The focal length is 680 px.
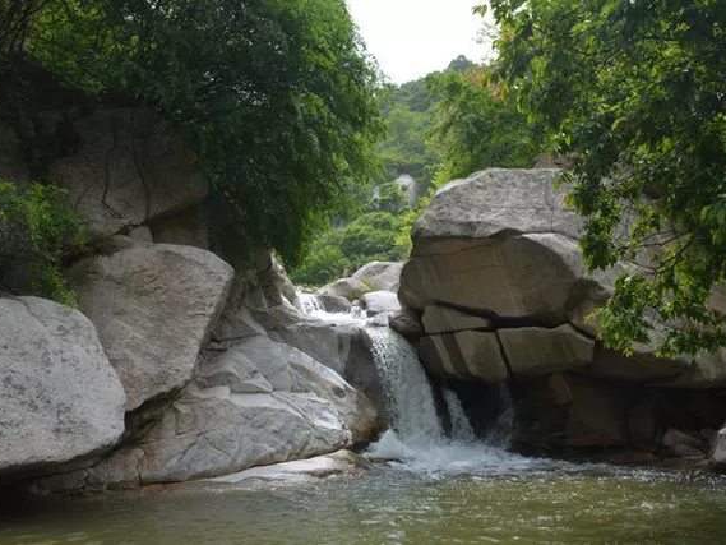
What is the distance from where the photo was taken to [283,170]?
14.6 meters

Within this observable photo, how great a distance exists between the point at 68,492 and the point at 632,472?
9.42 m

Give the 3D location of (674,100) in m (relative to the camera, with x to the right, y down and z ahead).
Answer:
(2.68, -1.48, 5.80)

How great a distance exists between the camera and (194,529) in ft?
24.8

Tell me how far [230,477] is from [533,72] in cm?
733

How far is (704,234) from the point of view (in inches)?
258

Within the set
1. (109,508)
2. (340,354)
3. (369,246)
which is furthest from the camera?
(369,246)

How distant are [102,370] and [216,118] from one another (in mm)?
5649

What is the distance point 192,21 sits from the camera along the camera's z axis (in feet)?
41.6

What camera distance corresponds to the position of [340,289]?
1021 inches

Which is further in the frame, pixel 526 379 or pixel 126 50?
pixel 526 379

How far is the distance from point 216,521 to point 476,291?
28.1 ft

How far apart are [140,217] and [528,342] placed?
843 cm

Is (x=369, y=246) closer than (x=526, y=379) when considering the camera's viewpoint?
No

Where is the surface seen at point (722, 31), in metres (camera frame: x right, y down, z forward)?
(3.08, -2.06, 5.76)

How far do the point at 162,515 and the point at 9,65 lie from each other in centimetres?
843

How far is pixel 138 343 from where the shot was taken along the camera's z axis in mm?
10804

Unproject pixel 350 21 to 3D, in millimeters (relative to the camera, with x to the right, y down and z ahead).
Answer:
(-275, -5436, 14628)

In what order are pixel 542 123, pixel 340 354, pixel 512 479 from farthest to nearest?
pixel 340 354 > pixel 512 479 > pixel 542 123

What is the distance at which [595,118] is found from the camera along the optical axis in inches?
264

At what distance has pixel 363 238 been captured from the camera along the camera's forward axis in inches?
1656

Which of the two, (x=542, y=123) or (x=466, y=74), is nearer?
(x=542, y=123)

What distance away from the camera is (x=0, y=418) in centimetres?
786
